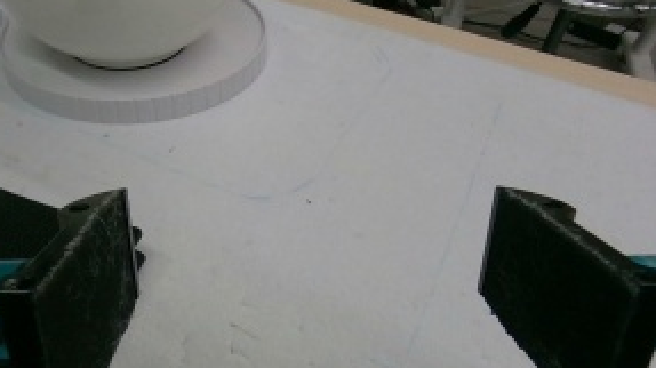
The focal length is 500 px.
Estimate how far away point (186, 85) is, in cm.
27.9
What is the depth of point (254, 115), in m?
0.284
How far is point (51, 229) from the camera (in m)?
0.197
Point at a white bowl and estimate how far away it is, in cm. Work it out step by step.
Location: (120, 19)
Edges: (14, 20), (211, 20)
Size in pixels = 211 - 14 = 197 px
Real size ~ 10.2 cm
Depth = focal length * real size / size in pixels = 500 * 10.2 / 197 = 25.9 cm
